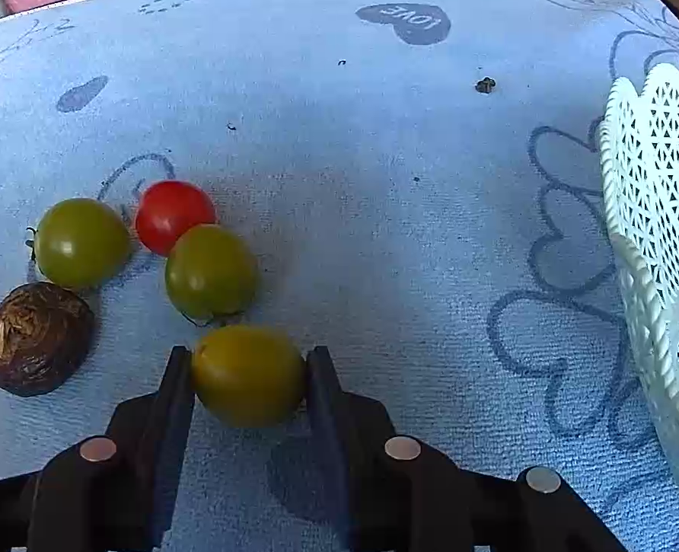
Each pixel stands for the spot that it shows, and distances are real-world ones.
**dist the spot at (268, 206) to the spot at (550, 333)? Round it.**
11 cm

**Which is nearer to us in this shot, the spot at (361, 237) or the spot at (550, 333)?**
the spot at (550, 333)

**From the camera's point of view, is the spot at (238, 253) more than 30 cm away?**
no

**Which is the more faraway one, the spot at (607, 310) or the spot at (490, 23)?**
the spot at (490, 23)

